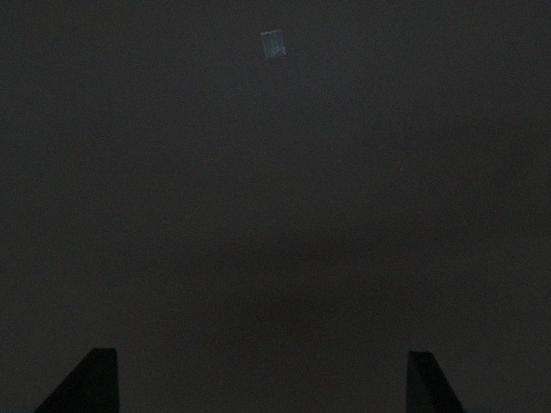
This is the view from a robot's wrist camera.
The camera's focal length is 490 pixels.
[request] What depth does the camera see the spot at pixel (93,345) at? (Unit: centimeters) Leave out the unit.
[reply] 60.5
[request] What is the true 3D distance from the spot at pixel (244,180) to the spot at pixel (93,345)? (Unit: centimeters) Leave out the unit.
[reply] 27.0
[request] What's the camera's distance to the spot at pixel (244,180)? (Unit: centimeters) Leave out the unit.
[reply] 56.2
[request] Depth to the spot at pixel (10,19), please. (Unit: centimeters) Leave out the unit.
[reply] 54.5
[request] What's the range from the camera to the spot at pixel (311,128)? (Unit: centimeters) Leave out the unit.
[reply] 54.9
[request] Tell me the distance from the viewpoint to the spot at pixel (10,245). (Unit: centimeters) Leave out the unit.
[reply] 58.9
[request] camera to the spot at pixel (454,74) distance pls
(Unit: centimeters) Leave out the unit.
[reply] 52.8
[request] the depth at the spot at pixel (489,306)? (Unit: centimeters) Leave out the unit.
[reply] 57.2
